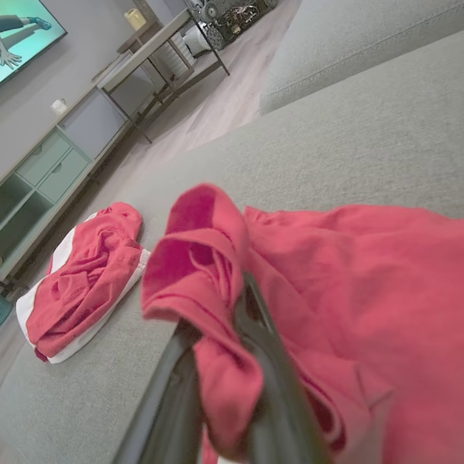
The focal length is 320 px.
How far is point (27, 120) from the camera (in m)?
2.232
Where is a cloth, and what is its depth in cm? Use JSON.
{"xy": [66, 308], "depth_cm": 31.6}
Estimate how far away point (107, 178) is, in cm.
240.6
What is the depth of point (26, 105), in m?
2.233
